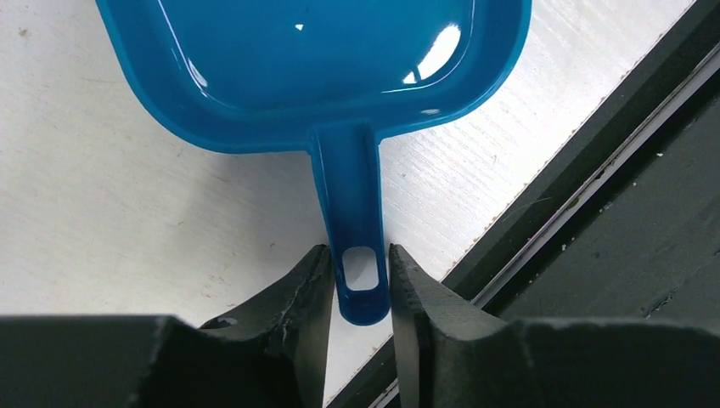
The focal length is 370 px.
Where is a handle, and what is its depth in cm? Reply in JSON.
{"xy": [343, 149], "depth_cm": 11.4}
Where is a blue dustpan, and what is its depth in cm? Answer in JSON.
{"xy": [318, 76], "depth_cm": 12.4}
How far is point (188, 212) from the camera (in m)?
0.139
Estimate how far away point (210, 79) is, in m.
0.121
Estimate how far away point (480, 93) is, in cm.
11.9
